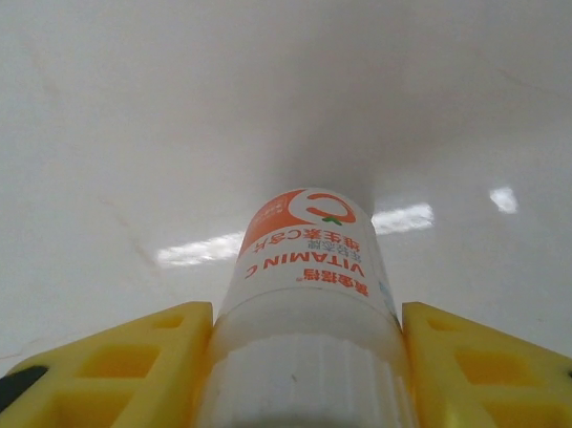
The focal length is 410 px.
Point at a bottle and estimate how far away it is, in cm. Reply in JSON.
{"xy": [306, 351], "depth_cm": 6.6}
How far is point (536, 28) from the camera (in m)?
0.123
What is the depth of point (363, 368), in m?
0.066
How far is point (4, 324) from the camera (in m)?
0.195
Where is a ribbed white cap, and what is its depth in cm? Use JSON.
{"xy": [297, 380], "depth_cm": 6.1}
